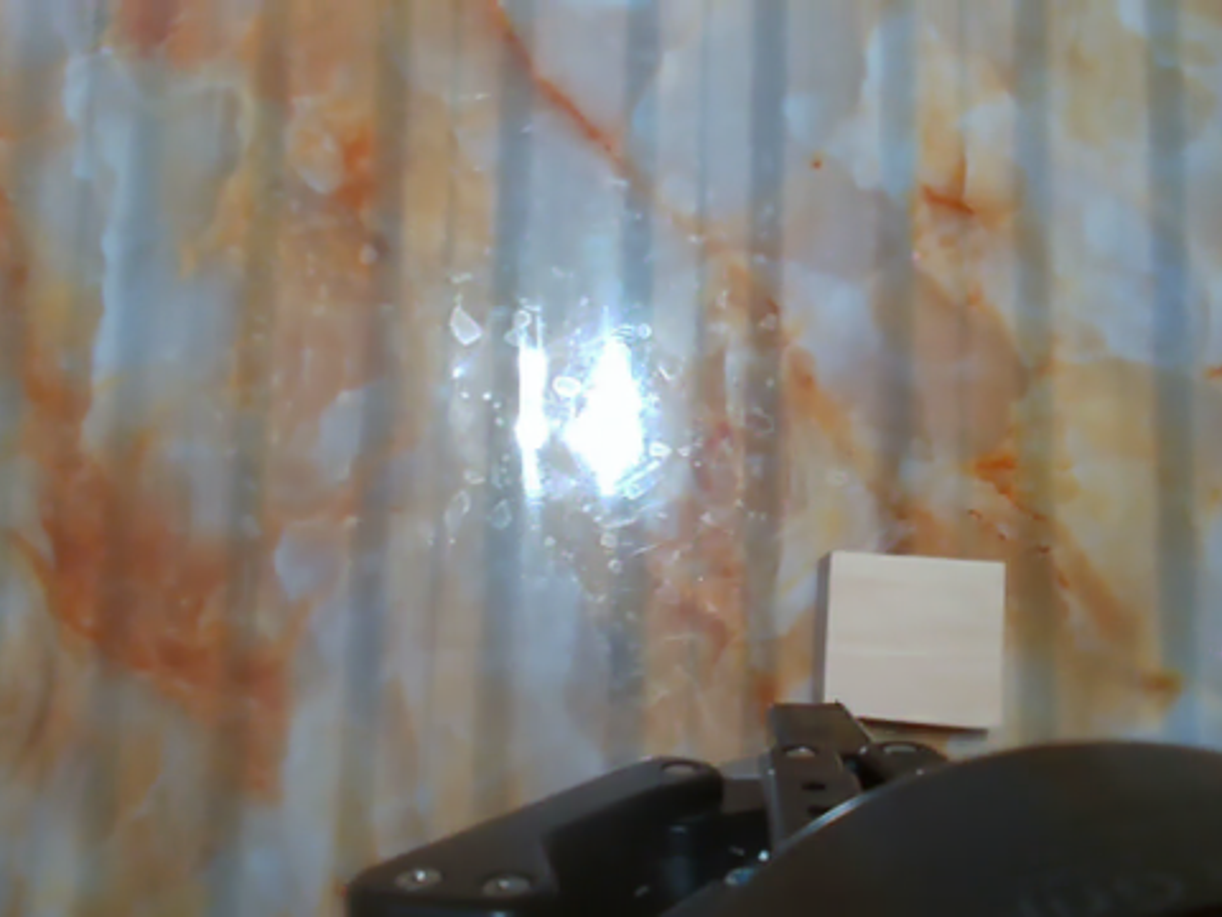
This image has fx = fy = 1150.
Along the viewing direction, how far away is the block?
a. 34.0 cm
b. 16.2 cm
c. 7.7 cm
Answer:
a
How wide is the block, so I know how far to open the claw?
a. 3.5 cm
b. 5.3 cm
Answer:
b
